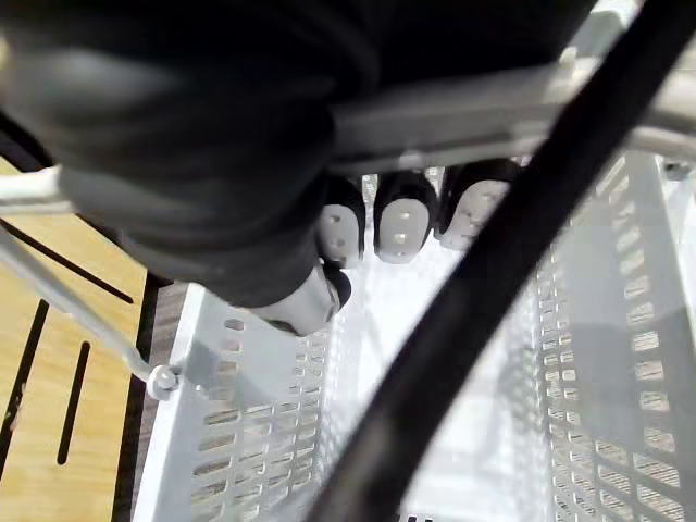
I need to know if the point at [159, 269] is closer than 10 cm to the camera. yes
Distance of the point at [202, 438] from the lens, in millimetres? approximately 185 mm
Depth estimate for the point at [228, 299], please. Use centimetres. approximately 7.8 cm
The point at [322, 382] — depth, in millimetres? approximately 326 mm
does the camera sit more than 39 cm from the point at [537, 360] no
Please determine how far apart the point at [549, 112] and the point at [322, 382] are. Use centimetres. approximately 30.7 cm
